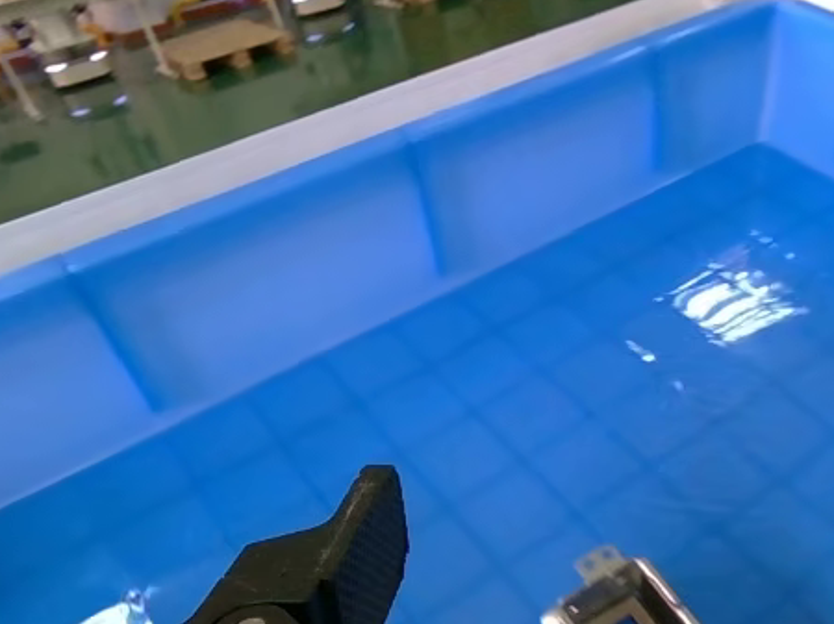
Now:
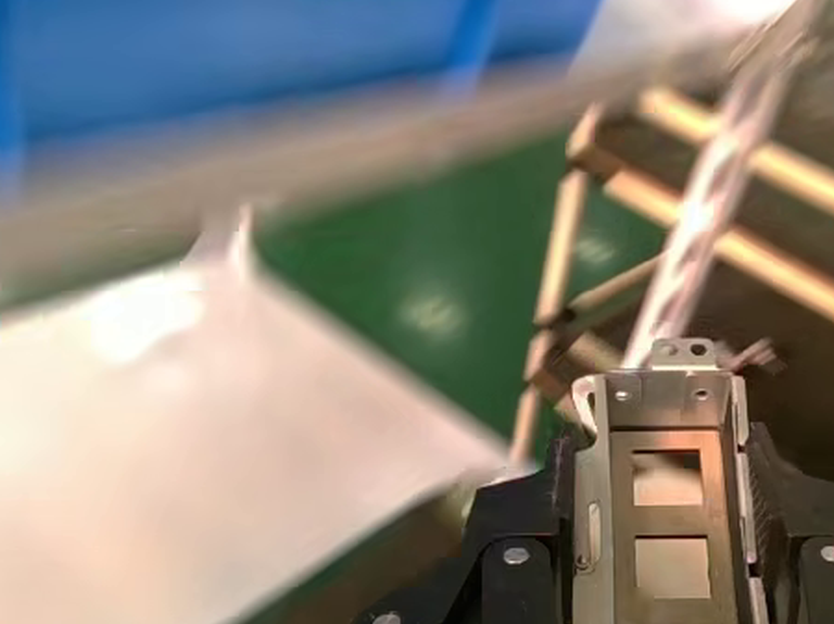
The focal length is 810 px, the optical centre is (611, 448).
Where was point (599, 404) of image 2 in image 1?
moved
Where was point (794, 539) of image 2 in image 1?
on the gripper
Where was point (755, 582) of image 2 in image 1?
moved
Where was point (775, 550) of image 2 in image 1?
on the gripper
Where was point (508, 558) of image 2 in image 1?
on the gripper
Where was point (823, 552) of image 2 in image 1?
on the gripper
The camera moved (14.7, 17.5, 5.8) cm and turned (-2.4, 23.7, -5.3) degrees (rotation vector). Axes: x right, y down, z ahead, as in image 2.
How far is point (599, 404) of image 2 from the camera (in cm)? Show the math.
Same point in image 1: it moved, so can't triangulate
Depth by eye ≈ 16.5 cm
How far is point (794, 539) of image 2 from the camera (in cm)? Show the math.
Same point in image 1: it moves with the camera, so can't triangulate
Depth by eye ≈ 12.3 cm
